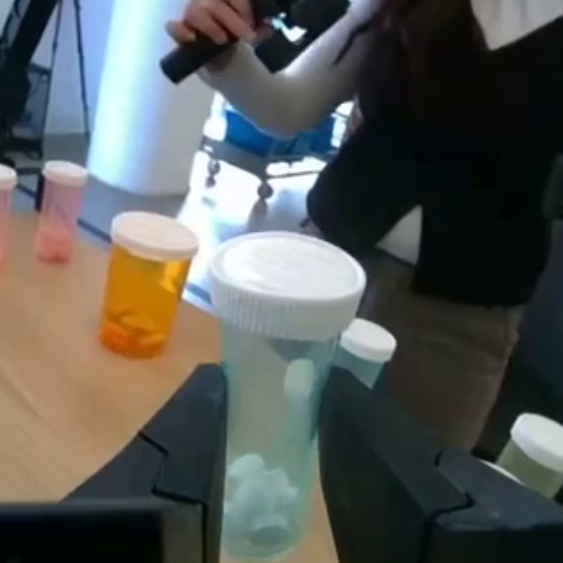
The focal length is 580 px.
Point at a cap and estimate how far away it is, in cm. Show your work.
Location: (286, 279)
Opposite edges: (210, 277), (361, 293)
Apparent span = √((361 - 210)² + (293 - 277)²) = 152 px
Actual span ≈ 2.4 cm
Distance = focal length × actual span / apparent span = 580 × 2.4 / 152 = 9.2 cm
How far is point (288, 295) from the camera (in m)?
0.089
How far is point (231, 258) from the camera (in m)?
0.098
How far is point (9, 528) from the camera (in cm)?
3.5
